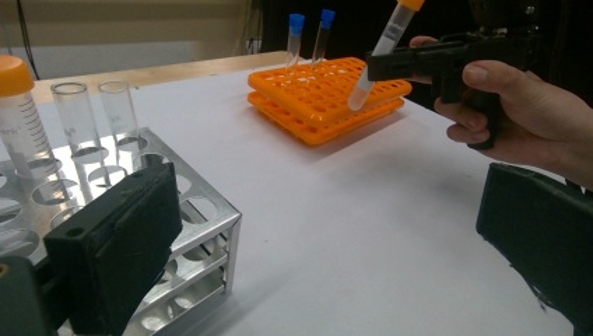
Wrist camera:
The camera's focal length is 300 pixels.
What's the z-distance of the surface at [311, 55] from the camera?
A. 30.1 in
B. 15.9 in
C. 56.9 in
C. 56.9 in
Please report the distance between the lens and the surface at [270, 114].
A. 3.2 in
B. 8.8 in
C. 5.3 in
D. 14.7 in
D. 14.7 in
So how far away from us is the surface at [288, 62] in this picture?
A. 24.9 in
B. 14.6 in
B. 14.6 in
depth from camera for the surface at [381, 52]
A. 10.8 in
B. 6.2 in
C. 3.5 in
A. 10.8 in
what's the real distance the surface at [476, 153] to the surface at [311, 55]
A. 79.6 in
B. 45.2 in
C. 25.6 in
B. 45.2 in
